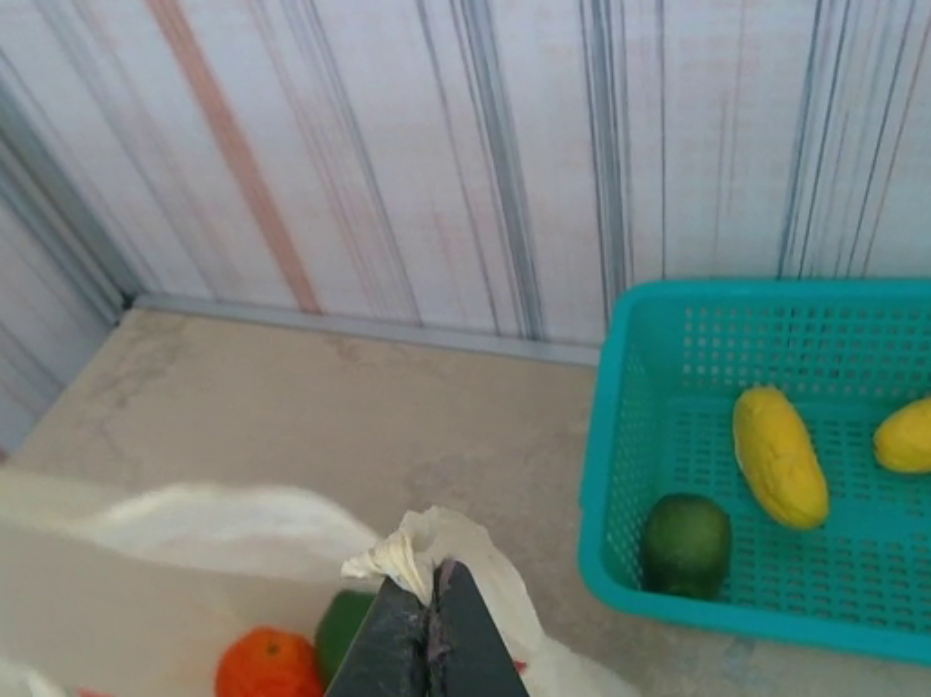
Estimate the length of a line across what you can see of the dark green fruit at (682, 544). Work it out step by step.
Real size ~ 5.3 cm
Edge pixels: (643, 538), (729, 552)
Apparent size = sqrt((729 - 643)**2 + (552 - 538)**2) = 87 px
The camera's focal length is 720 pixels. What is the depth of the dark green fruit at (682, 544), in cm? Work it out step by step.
Depth = focal length * real size / apparent size = 720 * 5.3 / 87 = 43.9 cm
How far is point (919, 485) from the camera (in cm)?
49.8
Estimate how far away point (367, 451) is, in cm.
65.1
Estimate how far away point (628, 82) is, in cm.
48.1
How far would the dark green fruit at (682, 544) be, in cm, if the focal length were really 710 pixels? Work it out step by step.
Depth = focal length * real size / apparent size = 710 * 5.3 / 87 = 43.3 cm
